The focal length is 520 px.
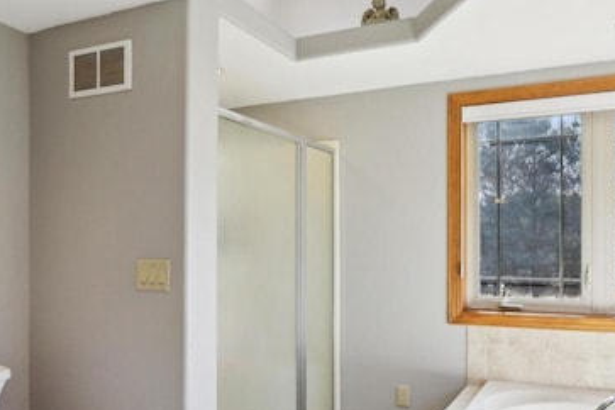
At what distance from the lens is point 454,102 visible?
9.47 feet

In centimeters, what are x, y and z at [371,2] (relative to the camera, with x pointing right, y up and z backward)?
(34, 101, -267)

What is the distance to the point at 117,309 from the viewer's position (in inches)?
85.2

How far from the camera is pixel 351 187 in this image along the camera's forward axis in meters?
3.15

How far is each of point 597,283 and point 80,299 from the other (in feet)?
8.08

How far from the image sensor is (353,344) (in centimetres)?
310

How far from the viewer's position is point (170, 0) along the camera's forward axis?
2111 millimetres

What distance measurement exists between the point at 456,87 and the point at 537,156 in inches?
23.7

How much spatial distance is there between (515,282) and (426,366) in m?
0.70

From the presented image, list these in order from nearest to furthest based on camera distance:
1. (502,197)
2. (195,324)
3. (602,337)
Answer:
(195,324) → (602,337) → (502,197)

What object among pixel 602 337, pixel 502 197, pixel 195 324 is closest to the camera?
pixel 195 324

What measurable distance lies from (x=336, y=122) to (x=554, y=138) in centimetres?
128

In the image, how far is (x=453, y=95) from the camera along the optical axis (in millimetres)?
2894

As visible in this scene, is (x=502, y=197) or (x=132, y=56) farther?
(x=502, y=197)

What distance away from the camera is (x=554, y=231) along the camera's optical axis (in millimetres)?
2681

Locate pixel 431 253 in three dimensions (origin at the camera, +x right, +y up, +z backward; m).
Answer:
(0.71, -0.28, -2.89)

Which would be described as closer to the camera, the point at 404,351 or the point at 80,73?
the point at 80,73

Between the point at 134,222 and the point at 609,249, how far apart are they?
228 centimetres

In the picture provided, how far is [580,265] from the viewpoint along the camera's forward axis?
2.60 metres

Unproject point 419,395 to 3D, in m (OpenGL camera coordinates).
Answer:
(0.64, -1.09, -2.86)

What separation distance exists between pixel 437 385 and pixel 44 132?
2275mm

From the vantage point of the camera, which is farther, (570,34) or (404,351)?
(404,351)

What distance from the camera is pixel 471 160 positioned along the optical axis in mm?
2922
